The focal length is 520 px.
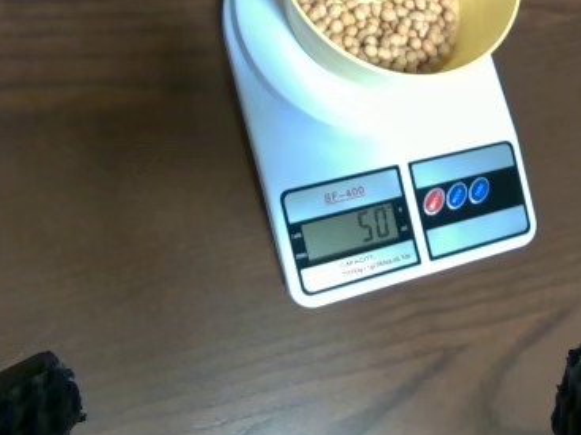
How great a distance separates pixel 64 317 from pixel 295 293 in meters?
0.11

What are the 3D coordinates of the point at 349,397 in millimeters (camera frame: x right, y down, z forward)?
(31, 96, 274)

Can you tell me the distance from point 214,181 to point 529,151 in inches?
7.75

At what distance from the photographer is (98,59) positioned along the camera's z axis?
11.01 inches

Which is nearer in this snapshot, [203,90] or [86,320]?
[86,320]

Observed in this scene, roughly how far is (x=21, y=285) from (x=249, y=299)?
0.11 m

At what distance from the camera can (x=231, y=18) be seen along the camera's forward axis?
10.56 inches

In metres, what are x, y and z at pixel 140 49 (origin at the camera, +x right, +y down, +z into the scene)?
(-0.082, -0.092, 0.284)

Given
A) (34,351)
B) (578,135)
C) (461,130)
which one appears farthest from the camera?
(578,135)

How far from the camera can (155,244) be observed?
0.27 metres

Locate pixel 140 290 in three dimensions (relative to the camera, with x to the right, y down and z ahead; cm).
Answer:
(-7.5, 3.7, 26.5)

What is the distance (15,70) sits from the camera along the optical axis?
0.27 metres

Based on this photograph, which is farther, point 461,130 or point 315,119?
point 461,130

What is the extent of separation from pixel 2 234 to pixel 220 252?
10.6cm

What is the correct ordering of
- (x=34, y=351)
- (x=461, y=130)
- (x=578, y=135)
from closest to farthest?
(x=34, y=351) < (x=461, y=130) < (x=578, y=135)

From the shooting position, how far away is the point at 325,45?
0.22 m

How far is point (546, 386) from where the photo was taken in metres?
0.29

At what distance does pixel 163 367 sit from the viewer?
0.26m

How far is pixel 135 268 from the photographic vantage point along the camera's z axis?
0.27 meters

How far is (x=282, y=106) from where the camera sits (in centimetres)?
26.8

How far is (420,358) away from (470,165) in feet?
0.37

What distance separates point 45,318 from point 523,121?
0.30 m

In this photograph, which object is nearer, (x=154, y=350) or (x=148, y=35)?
(x=154, y=350)
